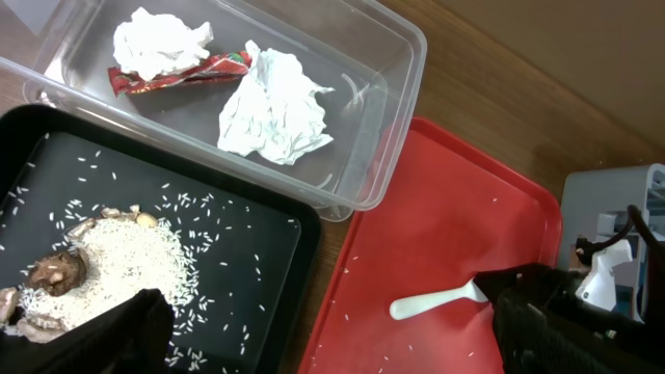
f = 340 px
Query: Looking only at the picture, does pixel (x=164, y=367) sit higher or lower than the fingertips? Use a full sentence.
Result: In the picture, pixel (x=164, y=367) appears lower than the fingertips.
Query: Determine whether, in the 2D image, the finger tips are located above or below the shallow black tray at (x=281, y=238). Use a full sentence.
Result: In the 2D image, the finger tips are below the shallow black tray at (x=281, y=238).
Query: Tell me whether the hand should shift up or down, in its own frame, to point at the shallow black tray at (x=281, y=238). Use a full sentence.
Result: In the gripper's frame, the vertical direction toward the shallow black tray at (x=281, y=238) is down.
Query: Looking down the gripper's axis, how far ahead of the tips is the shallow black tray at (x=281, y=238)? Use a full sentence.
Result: The fingertips would draw even with the shallow black tray at (x=281, y=238) after a forward move of 21.9 cm.
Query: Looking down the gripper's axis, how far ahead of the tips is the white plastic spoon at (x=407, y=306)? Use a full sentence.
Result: The fingertips would draw even with the white plastic spoon at (x=407, y=306) after a forward move of 21.1 cm.
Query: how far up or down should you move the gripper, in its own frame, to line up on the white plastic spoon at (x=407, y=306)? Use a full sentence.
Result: The up/down move of the end effector in its own frame that lines it up with the white plastic spoon at (x=407, y=306) is 21.5 cm down.
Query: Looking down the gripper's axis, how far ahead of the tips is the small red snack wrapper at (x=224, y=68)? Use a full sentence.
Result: The fingertips would draw even with the small red snack wrapper at (x=224, y=68) after a forward move of 27.2 cm.
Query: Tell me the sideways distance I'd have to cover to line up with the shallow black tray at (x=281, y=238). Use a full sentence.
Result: The TCP must translate sideways to align with the shallow black tray at (x=281, y=238), by 5.3 cm to the left.
